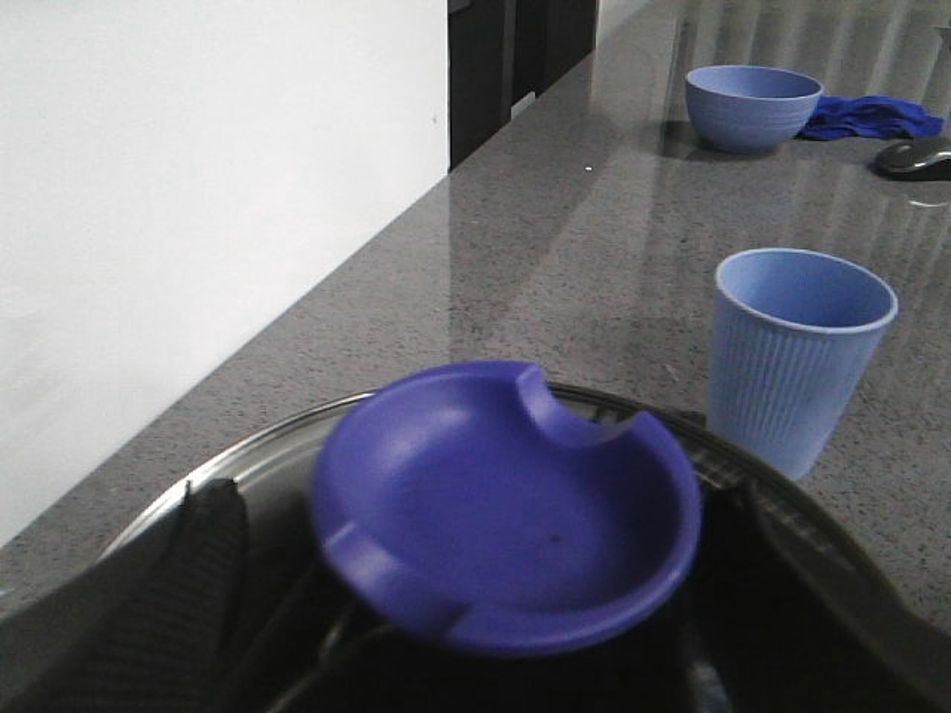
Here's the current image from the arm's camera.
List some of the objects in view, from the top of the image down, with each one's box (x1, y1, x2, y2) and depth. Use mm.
1. light blue bowl: [685, 65, 823, 153], 768 mm
2. blue cloth: [799, 95, 944, 140], 880 mm
3. black computer mouse: [875, 137, 951, 181], 750 mm
4. light blue cup: [707, 248, 898, 480], 327 mm

